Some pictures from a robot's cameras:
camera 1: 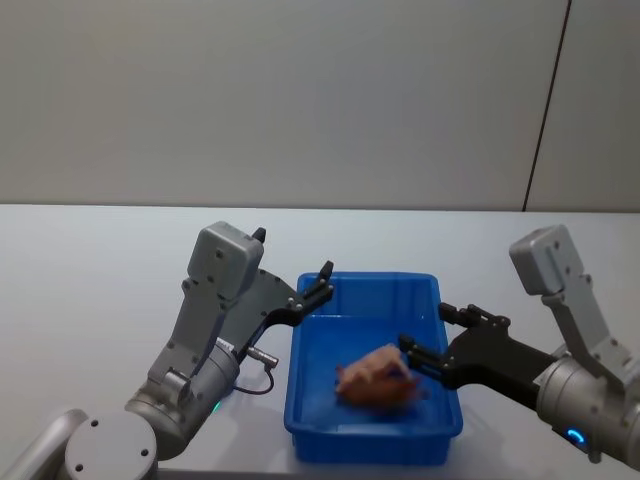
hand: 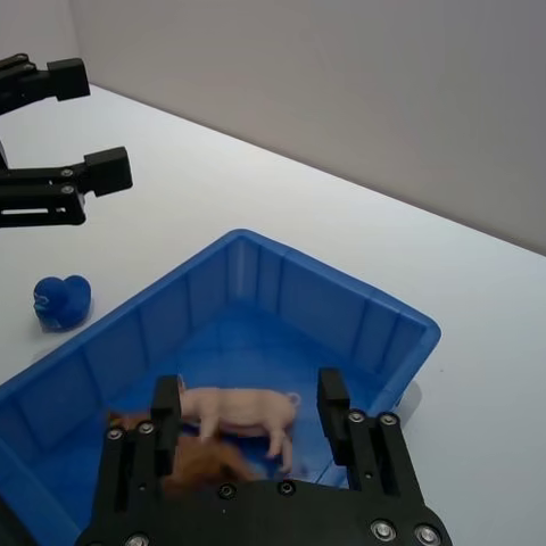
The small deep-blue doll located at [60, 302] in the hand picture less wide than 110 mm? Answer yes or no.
yes
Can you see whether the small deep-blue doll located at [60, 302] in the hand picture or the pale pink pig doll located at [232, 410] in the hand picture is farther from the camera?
small deep-blue doll
